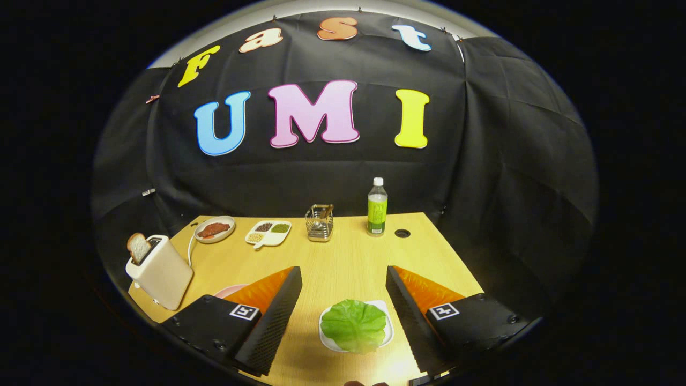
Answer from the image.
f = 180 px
How far is the spot at column 389, row 218 from where the picture was taken? Use a full sentence.

The estimated depth of the spot at column 389, row 218 from the camera is 72.2 centimeters.

How far is the spot at column 417, row 149 from where the picture was taken? Use a full sentence.

The estimated depth of the spot at column 417, row 149 from the camera is 71.9 centimeters.

How far is the spot at column 450, row 272 from where the picture was taken? Use a full sentence.

The estimated depth of the spot at column 450, row 272 from the camera is 38.1 centimeters.

How far is the spot at column 254, row 162 from where the picture was taken? Use a full sentence.

The estimated depth of the spot at column 254, row 162 from the camera is 67.4 centimeters.

How far is the spot at column 389, row 101 from where the picture was taken? Use a full sentence.

The estimated depth of the spot at column 389, row 101 from the camera is 61.3 centimeters.

How far is the spot at column 220, row 228 from where the picture was taken? Use a full sentence.

The estimated depth of the spot at column 220, row 228 from the camera is 60.0 centimeters.

What's the depth to the spot at column 441, row 282? Use a full sentence.

Relative to the camera, the spot at column 441, row 282 sits at a depth of 35.2 centimeters.

how far away is the spot at column 450, row 272 from the spot at column 417, row 149
Use a full sentence.

The estimated distance from the spot at column 450, row 272 to the spot at column 417, row 149 is 59.2 centimeters.

